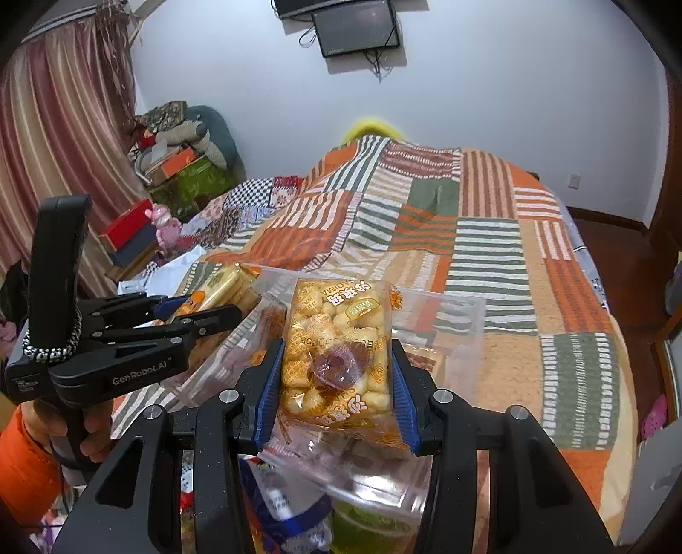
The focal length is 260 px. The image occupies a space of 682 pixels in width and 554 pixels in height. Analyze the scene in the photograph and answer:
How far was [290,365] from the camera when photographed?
0.103 metres

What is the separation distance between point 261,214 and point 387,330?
94.0cm

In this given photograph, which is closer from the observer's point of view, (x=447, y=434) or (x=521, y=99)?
(x=447, y=434)

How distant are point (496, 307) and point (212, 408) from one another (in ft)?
1.033

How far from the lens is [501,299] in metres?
0.284

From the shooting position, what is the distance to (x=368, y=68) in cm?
100.7

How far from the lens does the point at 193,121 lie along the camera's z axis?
1286 mm

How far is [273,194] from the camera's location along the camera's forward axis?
37.87 inches

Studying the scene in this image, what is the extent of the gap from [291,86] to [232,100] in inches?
16.67

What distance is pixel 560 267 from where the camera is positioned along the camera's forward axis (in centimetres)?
28.5

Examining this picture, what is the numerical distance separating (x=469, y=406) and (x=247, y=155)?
1.842 m

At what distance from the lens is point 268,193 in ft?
3.166

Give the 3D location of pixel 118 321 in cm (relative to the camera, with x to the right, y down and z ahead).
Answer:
(-16.0, 2.9, 14.7)

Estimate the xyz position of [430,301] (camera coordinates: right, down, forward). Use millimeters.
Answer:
(78, 15, 201)

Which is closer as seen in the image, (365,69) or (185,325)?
(185,325)

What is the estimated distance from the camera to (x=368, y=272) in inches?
15.53

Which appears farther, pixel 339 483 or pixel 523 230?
pixel 523 230

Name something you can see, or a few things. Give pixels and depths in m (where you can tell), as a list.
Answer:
- cracker packet [222, 284]: 0.182 m
- orange sleeve [26, 452]
